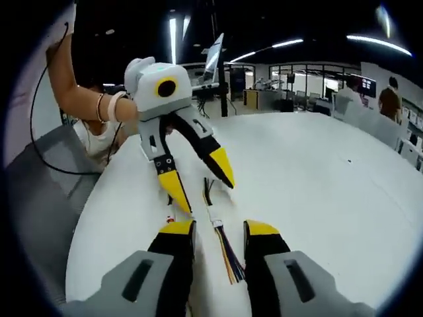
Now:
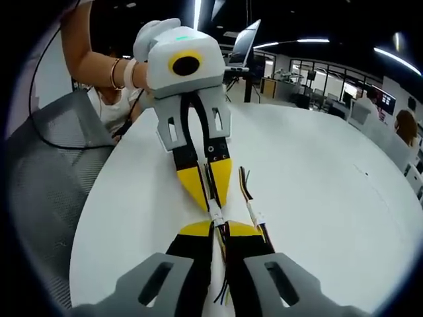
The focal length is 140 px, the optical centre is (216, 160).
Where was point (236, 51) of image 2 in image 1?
[206, 69]
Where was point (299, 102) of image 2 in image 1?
[283, 107]
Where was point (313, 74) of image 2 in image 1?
[292, 76]
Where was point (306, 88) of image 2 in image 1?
[288, 92]
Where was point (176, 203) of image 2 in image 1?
[148, 213]
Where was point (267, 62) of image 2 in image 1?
[247, 73]
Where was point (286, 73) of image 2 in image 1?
[266, 81]
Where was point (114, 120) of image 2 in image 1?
[102, 150]
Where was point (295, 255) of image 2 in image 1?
hidden
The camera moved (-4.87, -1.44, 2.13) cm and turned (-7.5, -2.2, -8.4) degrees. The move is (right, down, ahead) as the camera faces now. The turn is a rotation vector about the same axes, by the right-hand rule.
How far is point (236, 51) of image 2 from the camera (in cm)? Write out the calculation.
Same point in image 1: (206, 69)
Lens distortion: too large to triangulate
Depth ≈ 56.0 cm
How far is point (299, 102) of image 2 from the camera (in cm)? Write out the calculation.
Same point in image 1: (283, 107)
Lens distortion: too large to triangulate
Depth ≈ 356.6 cm
